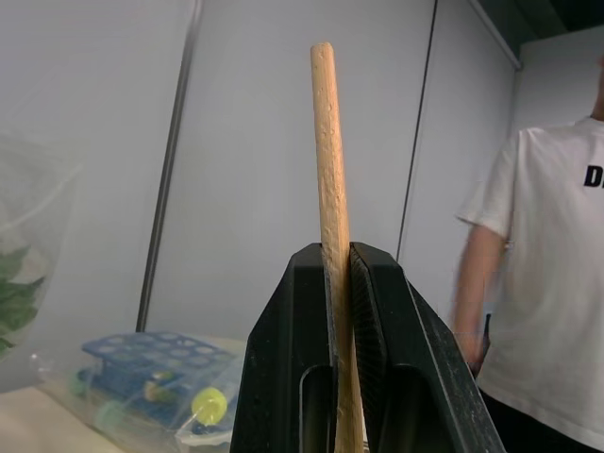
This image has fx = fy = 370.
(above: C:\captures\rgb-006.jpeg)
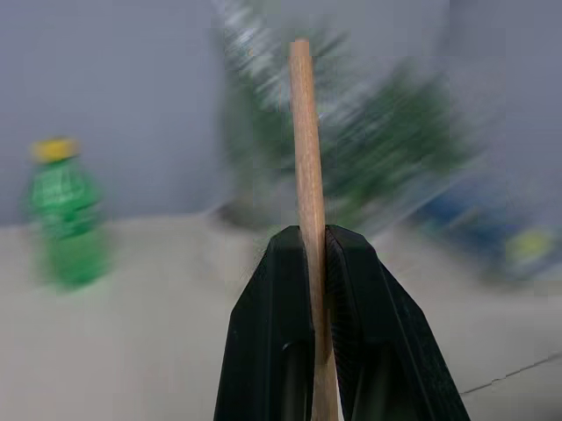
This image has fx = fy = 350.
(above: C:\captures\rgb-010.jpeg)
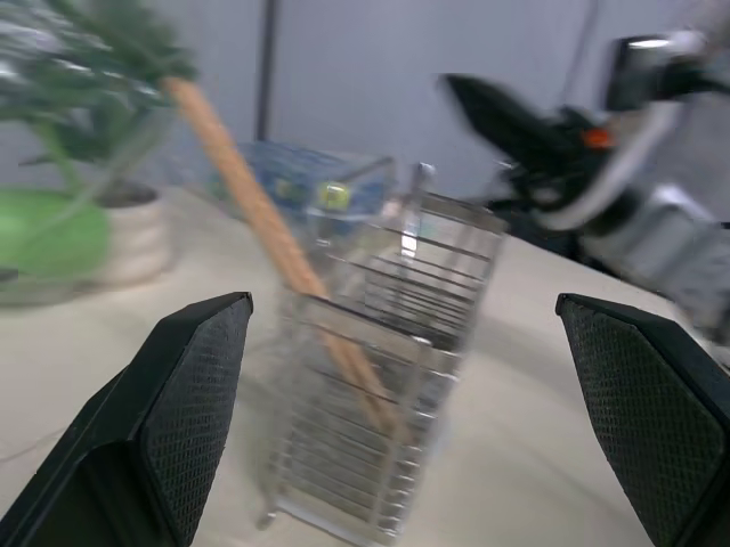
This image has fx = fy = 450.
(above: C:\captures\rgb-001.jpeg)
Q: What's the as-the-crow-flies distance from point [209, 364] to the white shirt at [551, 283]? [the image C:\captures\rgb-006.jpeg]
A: 749 mm
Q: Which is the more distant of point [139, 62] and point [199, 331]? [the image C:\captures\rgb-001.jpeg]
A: Point [139, 62] is the farther one.
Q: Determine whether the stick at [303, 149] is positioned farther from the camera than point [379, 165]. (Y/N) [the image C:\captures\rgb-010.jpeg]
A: N
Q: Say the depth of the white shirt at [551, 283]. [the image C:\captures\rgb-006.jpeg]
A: It's about 810 mm away.
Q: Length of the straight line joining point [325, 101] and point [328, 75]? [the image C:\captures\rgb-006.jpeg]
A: approx 9 mm
